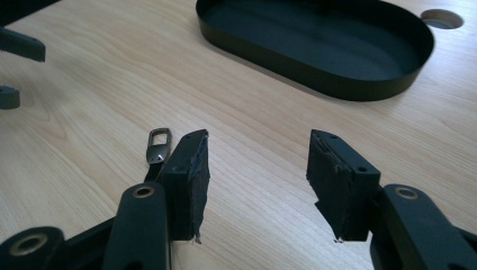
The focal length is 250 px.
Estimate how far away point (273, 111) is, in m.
0.25
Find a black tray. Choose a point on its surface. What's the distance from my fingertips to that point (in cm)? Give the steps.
Where the fingertips would meet: at (257, 149), depth ≈ 11.2 cm
Black tray: at (359, 84), depth ≈ 23.6 cm
Forward = object depth − fingertip depth = 23.6 − 11.2 = 12.4 cm
Right of the fingertips ≈ 10.9 cm
Down from the fingertips ≈ -5.5 cm
Straight-line distance = √(forward² + right² + down²) = √(12.4² + 10.9² + (-5.5)²) = 17.4 cm
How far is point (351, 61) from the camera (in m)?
0.29
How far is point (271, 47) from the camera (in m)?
0.31
